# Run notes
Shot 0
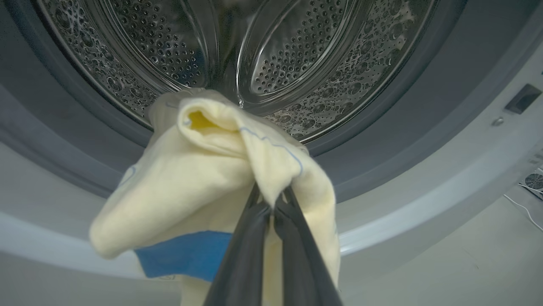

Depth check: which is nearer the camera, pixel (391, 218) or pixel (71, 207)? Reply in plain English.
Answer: Pixel (71, 207) is closer.
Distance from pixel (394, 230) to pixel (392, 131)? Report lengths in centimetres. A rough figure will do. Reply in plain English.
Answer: About 12 cm.
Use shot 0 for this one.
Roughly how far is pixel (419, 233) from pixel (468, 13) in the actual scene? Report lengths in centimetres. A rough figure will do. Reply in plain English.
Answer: Roughly 21 cm in a straight line.
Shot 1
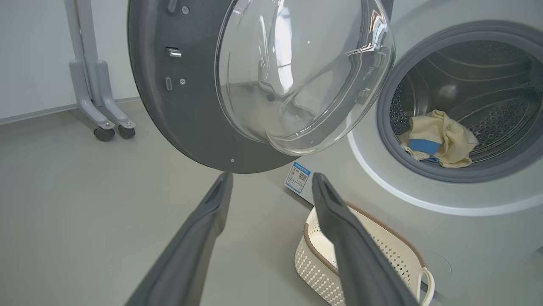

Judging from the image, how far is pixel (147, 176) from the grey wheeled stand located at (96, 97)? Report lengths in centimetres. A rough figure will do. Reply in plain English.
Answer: Looks like 43 cm.
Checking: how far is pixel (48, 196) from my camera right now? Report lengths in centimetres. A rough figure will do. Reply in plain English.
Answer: Looks like 51 cm.
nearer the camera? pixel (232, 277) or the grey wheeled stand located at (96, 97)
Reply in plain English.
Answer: The closer one is pixel (232, 277).
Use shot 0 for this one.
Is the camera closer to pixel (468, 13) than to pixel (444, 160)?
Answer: Yes
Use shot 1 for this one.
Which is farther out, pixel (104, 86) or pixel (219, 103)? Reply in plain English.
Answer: Pixel (104, 86) is further.
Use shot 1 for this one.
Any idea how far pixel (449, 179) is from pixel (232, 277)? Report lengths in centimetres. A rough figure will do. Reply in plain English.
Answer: Roughly 57 cm.
